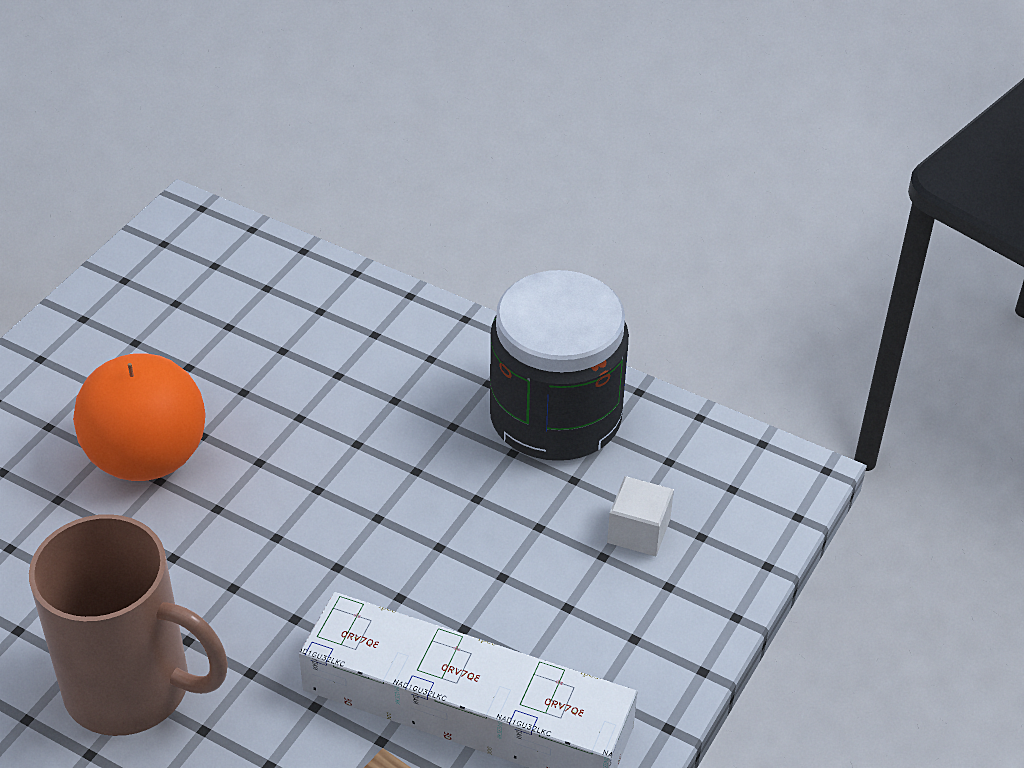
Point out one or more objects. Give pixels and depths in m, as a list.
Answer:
- box [465, 688]: 1.043 m
- jar [558, 365]: 1.148 m

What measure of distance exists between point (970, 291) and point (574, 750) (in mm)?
1671

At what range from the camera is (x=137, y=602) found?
0.992 meters

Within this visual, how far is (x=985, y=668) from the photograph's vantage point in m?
2.108

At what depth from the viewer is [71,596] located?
3.489ft

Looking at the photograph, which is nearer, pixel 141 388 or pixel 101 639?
pixel 101 639

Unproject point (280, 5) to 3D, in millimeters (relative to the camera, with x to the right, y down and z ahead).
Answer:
(-377, -616, 2991)

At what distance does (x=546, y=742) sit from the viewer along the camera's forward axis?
3.368ft

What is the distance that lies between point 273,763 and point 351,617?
94 mm

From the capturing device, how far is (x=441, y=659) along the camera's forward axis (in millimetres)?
1057

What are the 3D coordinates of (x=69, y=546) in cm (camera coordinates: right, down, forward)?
(-25.0, 9.2, 103.7)

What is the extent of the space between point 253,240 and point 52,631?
435mm

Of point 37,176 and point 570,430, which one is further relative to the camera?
point 37,176

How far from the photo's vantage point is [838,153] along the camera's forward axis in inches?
108.23

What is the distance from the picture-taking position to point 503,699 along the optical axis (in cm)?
103.9

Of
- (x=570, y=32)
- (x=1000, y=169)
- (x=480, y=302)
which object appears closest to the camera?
(x=1000, y=169)

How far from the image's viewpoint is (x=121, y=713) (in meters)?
1.048

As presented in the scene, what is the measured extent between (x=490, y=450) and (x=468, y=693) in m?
0.223
